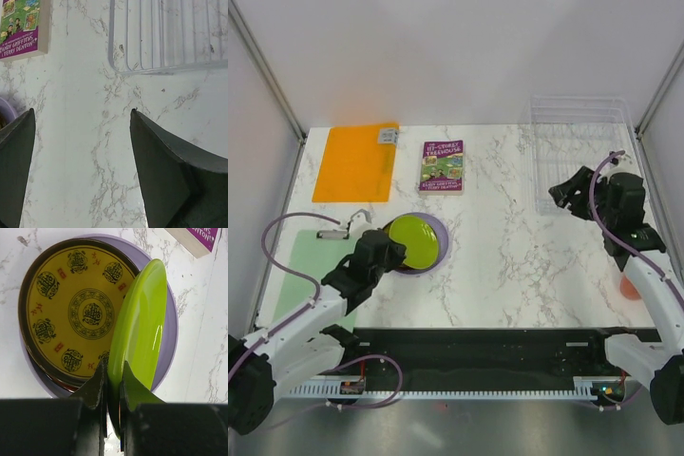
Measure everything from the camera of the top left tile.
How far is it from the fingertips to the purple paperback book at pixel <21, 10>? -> Estimated at 420 millimeters.
